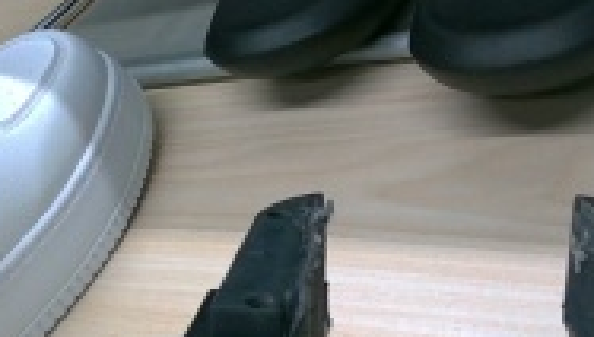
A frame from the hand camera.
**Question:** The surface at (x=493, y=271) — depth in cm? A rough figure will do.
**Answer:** 18cm.

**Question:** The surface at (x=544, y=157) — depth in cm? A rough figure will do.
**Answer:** 21cm.

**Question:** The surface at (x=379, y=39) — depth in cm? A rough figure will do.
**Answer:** 29cm.

